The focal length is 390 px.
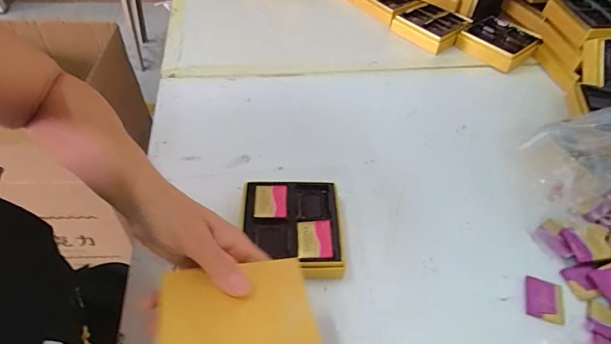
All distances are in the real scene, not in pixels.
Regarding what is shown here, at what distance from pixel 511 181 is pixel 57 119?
48.2cm

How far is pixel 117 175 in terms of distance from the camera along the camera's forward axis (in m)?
0.31

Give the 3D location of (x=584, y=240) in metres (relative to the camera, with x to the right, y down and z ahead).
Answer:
(0.281, 0.069, 0.390)

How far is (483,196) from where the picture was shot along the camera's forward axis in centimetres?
43.9

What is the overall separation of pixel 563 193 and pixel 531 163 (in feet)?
0.16

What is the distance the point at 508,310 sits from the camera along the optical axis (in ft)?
1.18

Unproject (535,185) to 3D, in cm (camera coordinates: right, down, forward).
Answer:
(26.2, 1.5, 44.1)

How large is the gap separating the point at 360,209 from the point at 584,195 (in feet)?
0.81

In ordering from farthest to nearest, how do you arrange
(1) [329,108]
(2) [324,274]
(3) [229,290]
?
1. (1) [329,108]
2. (2) [324,274]
3. (3) [229,290]

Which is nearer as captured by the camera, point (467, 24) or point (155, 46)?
point (467, 24)

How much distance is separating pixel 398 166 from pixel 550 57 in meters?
0.37

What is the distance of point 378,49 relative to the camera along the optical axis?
692mm

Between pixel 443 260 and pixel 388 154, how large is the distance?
149 mm

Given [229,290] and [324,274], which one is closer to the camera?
[229,290]

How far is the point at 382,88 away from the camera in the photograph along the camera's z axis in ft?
1.88

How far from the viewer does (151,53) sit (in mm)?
1993

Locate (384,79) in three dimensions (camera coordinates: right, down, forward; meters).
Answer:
(0.119, -0.140, 0.588)

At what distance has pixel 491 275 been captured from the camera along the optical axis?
0.38 meters

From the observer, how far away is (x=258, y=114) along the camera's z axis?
1.727 ft

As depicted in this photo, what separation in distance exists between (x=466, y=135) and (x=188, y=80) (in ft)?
1.29

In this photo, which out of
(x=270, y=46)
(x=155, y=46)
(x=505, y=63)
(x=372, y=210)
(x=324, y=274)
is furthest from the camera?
(x=155, y=46)

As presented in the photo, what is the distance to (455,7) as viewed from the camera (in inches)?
26.55

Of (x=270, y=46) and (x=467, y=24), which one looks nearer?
(x=467, y=24)
